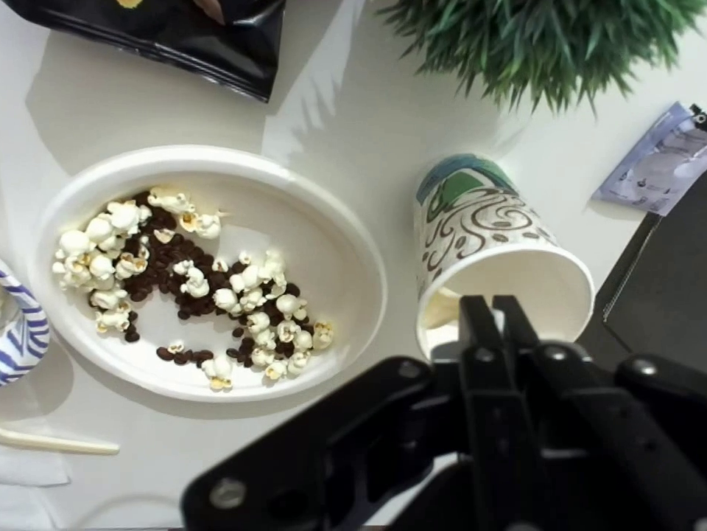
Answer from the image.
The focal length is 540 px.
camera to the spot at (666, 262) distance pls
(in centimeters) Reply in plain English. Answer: From the lens, the spot at (666, 262) is about 131.6 cm away.
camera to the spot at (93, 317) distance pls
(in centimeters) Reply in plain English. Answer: From the lens, the spot at (93, 317) is about 38.2 cm away.
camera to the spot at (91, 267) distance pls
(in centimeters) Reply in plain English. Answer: From the lens, the spot at (91, 267) is about 33.7 cm away.
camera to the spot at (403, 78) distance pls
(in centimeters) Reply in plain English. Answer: From the lens, the spot at (403, 78) is about 28.9 cm away.
